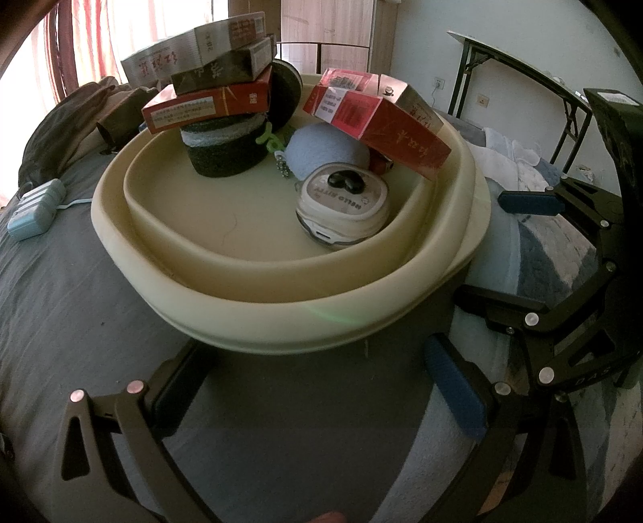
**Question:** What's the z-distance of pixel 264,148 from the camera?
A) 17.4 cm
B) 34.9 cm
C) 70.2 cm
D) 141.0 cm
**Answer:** A

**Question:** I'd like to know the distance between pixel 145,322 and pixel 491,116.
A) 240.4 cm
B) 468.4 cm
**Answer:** A

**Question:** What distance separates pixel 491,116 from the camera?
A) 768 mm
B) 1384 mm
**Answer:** B

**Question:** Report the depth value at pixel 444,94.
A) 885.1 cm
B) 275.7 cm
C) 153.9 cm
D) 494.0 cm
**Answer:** C

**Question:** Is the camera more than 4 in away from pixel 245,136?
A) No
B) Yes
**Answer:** B

